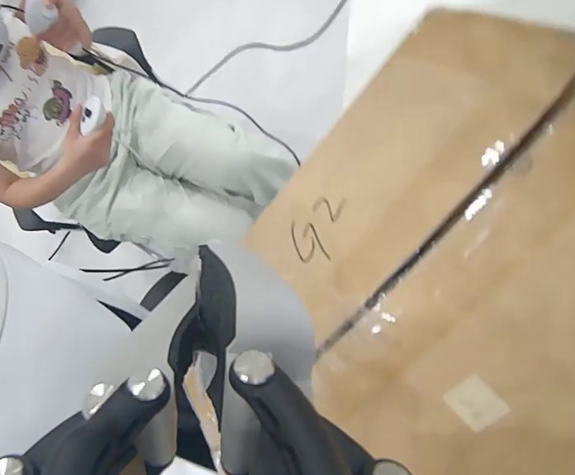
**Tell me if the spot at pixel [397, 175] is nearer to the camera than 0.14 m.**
no

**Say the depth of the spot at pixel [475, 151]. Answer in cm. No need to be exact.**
Estimated at 23 cm.

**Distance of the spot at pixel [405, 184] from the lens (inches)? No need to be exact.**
10 in or so.

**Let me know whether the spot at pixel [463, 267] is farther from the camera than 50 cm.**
no

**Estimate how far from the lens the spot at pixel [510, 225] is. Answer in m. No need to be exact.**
About 0.21 m from the camera.

